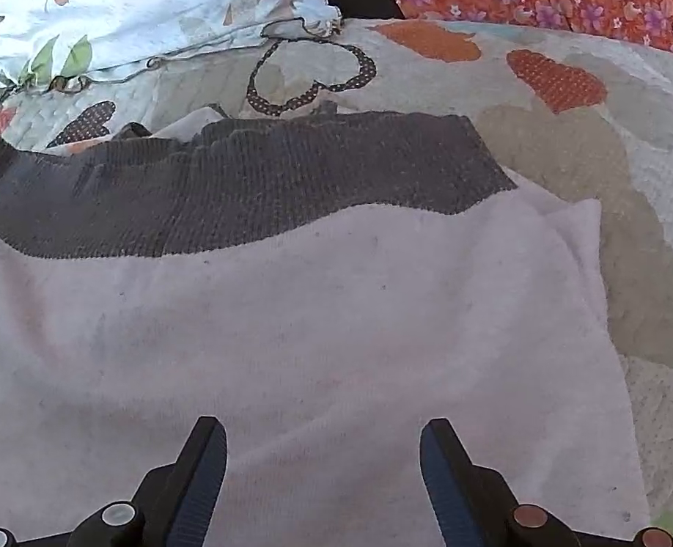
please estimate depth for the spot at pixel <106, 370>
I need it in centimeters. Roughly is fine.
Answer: Approximately 17cm.
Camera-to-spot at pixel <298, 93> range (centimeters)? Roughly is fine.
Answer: Close to 31cm.
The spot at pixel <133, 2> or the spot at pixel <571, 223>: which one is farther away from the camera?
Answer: The spot at pixel <133, 2> is more distant.
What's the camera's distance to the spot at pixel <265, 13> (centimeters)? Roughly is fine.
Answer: I'd say 36cm.
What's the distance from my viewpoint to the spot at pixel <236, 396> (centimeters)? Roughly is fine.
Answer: About 17cm.
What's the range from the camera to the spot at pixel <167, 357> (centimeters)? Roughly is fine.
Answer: It's roughly 17cm from the lens.
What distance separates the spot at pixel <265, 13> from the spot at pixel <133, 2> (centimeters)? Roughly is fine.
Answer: They're about 12cm apart.
